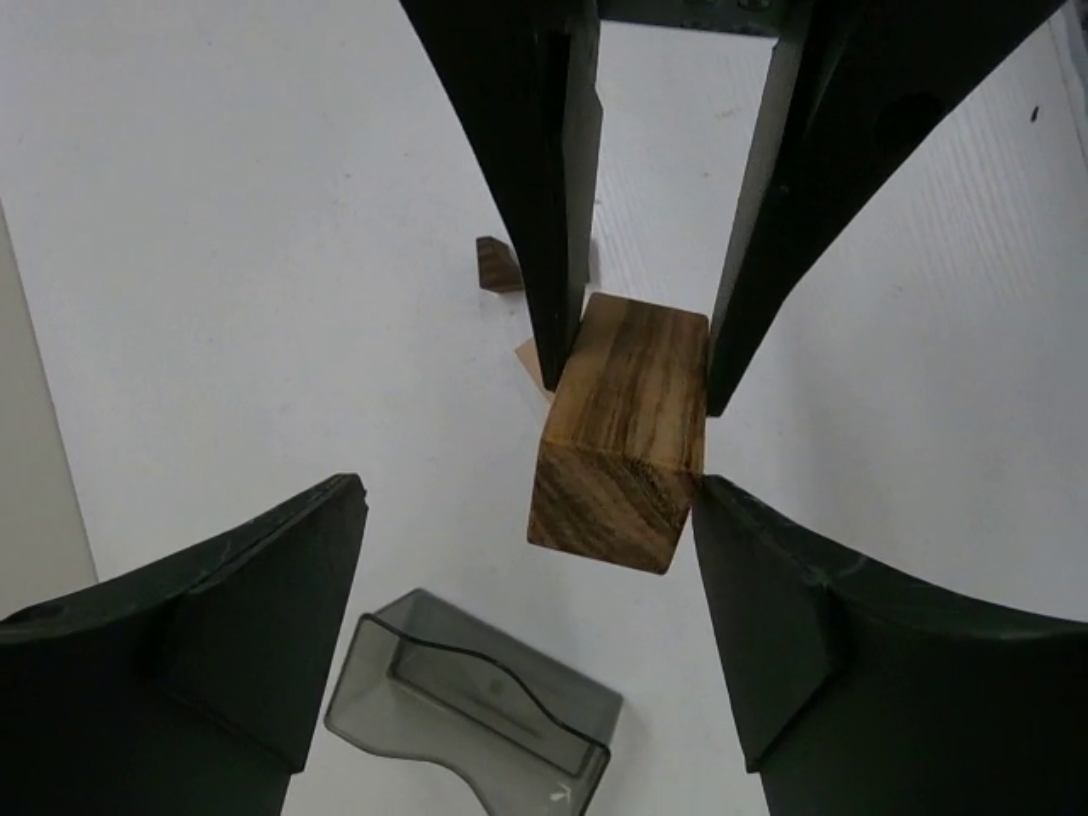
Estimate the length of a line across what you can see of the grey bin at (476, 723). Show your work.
True span ≈ 8.7 cm
Edges: (445, 768), (512, 638)
Span in the image = sqrt((512 - 445)^2 + (768 - 638)^2) = 146 px
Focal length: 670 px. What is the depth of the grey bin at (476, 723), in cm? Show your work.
Distance = focal length * true span / span in the image = 670 * 8.7 / 146 = 39.9 cm
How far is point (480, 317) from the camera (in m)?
0.42
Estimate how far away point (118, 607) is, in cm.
7.7
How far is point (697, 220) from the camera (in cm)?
37.7
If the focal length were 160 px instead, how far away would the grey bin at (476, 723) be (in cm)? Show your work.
Distance = focal length * true span / span in the image = 160 * 8.7 / 146 = 9.5 cm
